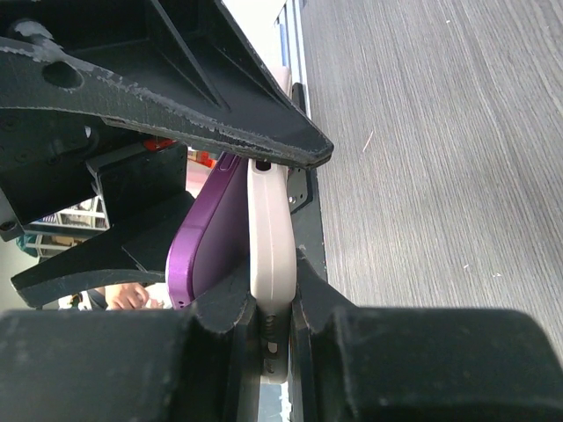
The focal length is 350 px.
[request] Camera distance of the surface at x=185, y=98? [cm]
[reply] 11 centimeters.
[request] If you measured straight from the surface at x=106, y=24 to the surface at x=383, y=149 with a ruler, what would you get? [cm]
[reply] 28 centimeters or so.
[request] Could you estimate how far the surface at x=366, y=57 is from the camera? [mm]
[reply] Looks like 383 millimeters.
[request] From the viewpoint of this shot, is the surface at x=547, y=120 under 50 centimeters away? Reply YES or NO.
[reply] YES
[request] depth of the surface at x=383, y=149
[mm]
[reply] Looks like 337 millimeters.
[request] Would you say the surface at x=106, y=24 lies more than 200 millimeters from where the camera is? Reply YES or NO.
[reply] NO
